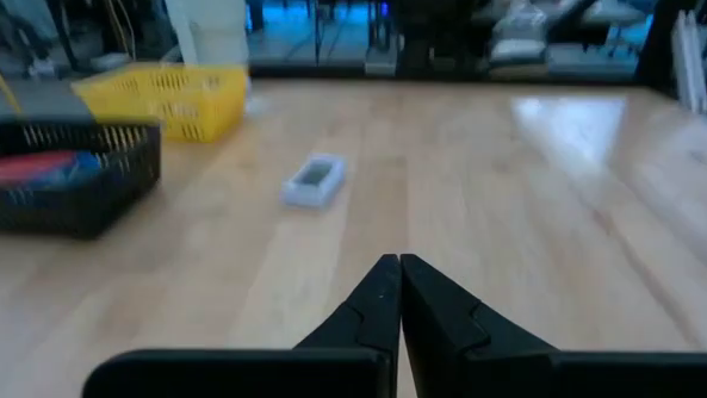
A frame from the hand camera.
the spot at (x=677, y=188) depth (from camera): 0.325 m
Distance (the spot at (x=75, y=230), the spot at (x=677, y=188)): 0.472 m
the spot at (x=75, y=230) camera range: 0.260 m
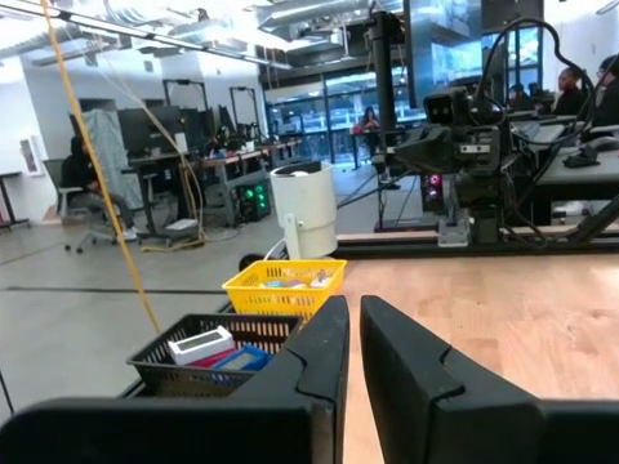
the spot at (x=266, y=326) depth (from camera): 0.471 m
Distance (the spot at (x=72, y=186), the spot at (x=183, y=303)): 2.300 m
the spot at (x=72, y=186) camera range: 4.008 m
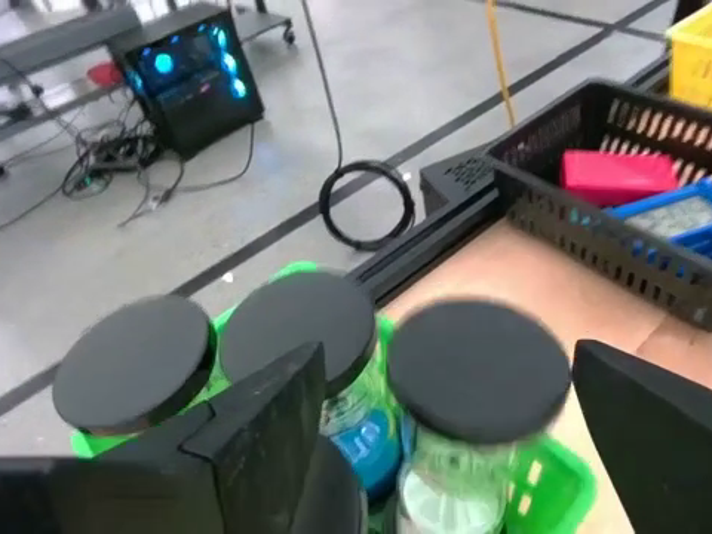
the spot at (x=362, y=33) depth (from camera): 2.765 m
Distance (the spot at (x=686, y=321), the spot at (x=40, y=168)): 2.750 m
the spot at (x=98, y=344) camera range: 0.151 m
